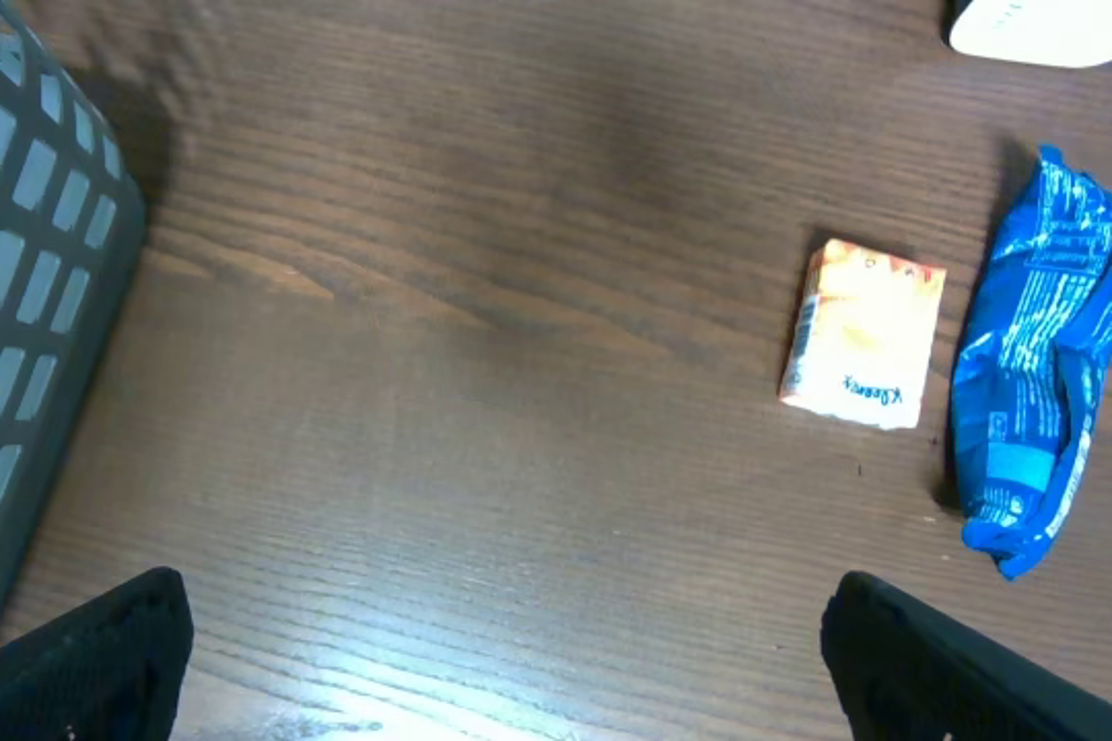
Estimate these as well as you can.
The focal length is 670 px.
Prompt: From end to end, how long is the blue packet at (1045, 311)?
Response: I'd put the blue packet at (1045, 311) at 0.175 m.

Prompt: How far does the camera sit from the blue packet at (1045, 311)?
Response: I'd estimate 0.301 m.

